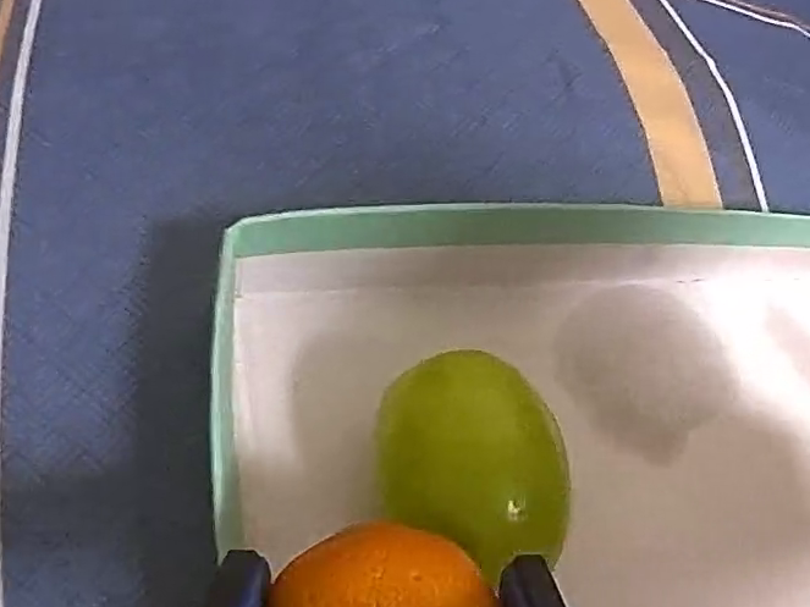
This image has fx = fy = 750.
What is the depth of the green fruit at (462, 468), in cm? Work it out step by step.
Real size ≈ 3.7 cm
Endpoints: (379, 485), (564, 448)
Apparent size = √((564 - 379)² + (485 - 448)²) = 189 px
Distance from the camera = focal length × real size / apparent size = 750 × 3.7 / 189 = 14.7 cm
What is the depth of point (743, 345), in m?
0.207
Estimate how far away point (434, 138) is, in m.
0.209
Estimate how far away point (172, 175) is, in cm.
18.9
